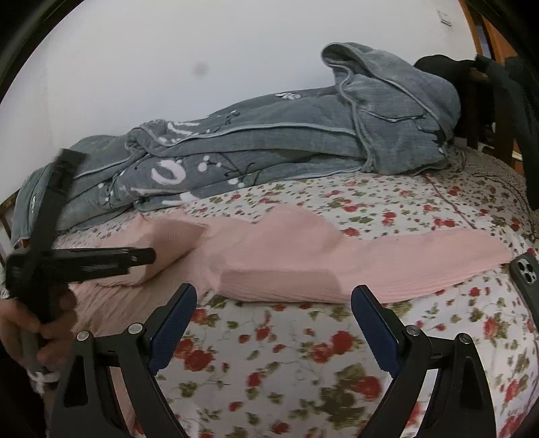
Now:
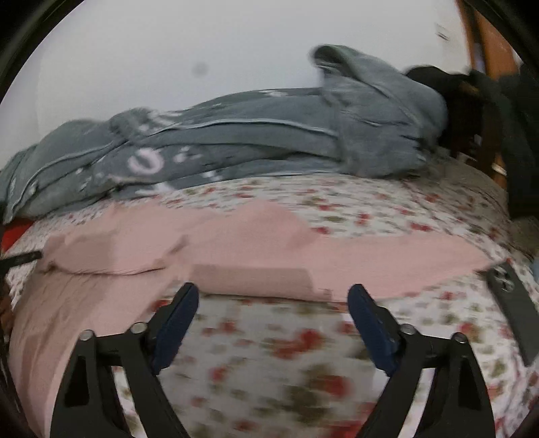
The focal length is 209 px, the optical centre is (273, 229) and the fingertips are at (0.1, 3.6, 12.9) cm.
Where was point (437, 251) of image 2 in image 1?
[462, 247]
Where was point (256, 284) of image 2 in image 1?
[284, 289]
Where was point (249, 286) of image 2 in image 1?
[278, 291]
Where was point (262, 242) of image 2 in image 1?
[292, 248]
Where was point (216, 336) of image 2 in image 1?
[251, 342]
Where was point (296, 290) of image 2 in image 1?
[325, 294]
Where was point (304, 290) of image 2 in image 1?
[332, 293]
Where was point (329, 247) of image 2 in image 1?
[355, 249]
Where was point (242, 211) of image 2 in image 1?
[268, 216]
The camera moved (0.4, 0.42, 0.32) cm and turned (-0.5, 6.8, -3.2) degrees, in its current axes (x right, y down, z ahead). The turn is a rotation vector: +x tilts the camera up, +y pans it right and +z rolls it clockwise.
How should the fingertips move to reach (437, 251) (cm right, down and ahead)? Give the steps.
Same point in image 1: (462, 247)
Lens distortion: too large to triangulate
Estimated depth ≈ 19.3 cm
Right of the camera ≈ 19.7 cm
Down from the camera ≈ 2.6 cm
From the fingertips = (right, down, depth) − fingertips = (19.7, 2.6, 19.3) − (0.1, 3.6, 12.9) = (19.6, -1.0, 6.4) cm
Would closing now pinch that exact spot? no
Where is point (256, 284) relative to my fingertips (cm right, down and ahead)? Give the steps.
Same point in image 1: (284, 289)
Lens distortion: small
Without the rotation = (284, 289) rotated by (0.5, -6.8, 3.2) degrees = (256, 287)
Parallax in y = 287 − 284 = 3 px, too small to triangulate
Estimated depth ≈ 17.5 cm
Right of the camera = (x − centre x) × depth ÷ focal length = (256 − 273) × 17.5 ÷ 209 = -1.4 cm
Down from the camera = (y − centre y) × depth ÷ focal length = (284 − 229) × 17.5 ÷ 209 = 4.6 cm
From the fingertips = (right, down, depth) − fingertips = (-1.4, 4.6, 17.5) − (0.1, 3.6, 12.9) = (-1.5, 1.0, 4.6) cm
Would closing now pinch that exact spot? no
